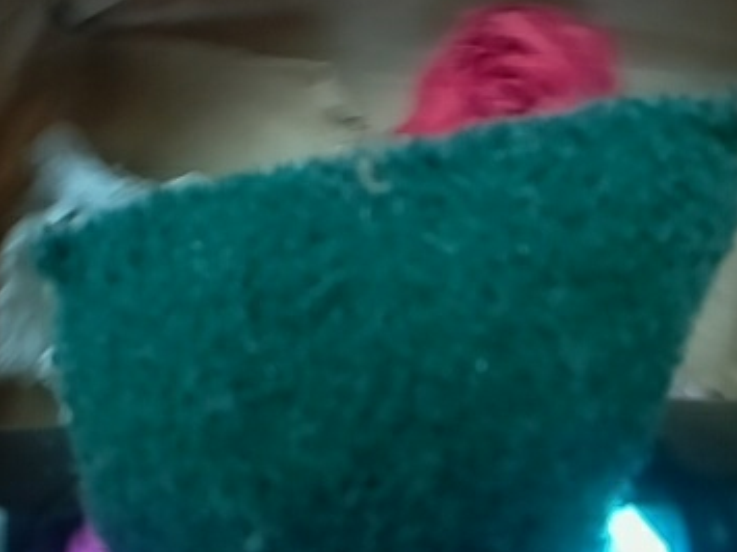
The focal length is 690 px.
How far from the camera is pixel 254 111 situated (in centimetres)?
18.2

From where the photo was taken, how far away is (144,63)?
190 millimetres

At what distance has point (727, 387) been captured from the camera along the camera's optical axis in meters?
0.16

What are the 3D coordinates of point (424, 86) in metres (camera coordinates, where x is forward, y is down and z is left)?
(0.160, -0.045, -0.013)

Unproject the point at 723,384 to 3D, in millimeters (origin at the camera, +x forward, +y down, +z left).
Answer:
(157, 25, -81)

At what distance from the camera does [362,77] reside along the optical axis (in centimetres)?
18.1

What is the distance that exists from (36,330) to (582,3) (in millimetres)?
154

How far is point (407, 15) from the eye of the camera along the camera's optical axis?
0.18m

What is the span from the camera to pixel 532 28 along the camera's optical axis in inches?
5.53

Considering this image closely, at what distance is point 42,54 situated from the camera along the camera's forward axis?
0.600 ft

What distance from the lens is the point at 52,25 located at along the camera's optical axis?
0.18 metres

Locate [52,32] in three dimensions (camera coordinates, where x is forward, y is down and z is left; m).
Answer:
(0.181, -0.067, 0.088)

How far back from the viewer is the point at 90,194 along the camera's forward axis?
0.15 meters

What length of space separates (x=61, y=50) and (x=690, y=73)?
17.2 centimetres
